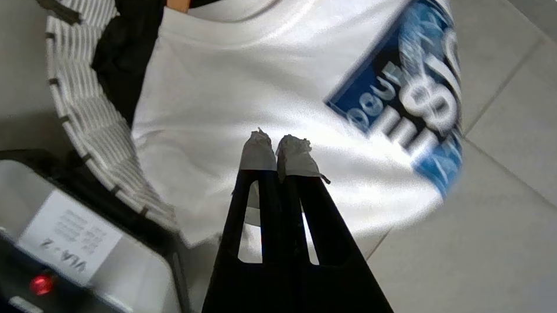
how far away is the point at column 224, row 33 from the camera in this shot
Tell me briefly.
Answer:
The point at column 224, row 33 sits about 13.2 inches away.
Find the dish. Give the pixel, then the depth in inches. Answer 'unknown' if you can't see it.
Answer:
unknown
